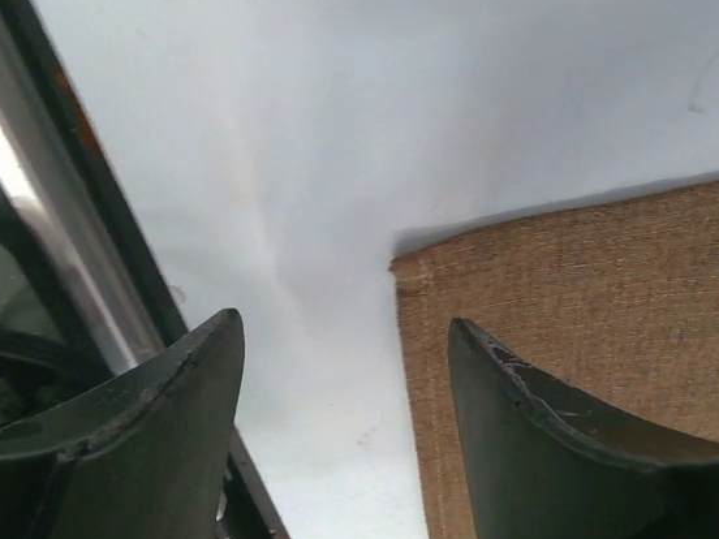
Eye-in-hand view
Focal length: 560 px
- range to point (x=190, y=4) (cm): 13.0
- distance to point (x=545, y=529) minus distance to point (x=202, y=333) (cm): -4.9
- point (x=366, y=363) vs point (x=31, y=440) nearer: point (x=31, y=440)
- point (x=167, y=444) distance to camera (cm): 9.3
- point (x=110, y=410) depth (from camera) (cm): 8.4
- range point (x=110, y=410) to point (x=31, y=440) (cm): 1.5
